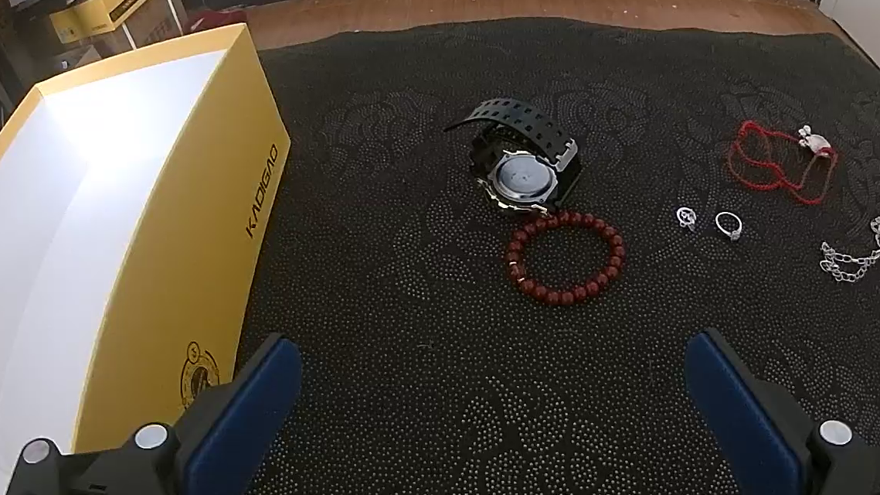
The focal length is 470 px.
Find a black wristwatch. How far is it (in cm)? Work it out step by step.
Location: (531, 150)
Edges: (485, 101), (558, 206)
Apparent size = √((558 - 485)² + (206 - 101)²) = 128 px
True size ≈ 7.5 cm
Depth = focal length × true size / apparent size = 470 × 7.5 / 128 = 27.5 cm
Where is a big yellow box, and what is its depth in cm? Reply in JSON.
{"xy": [85, 286], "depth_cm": 25.5}
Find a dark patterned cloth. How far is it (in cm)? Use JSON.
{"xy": [493, 485], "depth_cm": 19.3}
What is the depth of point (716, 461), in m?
0.191
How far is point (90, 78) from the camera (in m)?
0.265
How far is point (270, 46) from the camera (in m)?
1.288
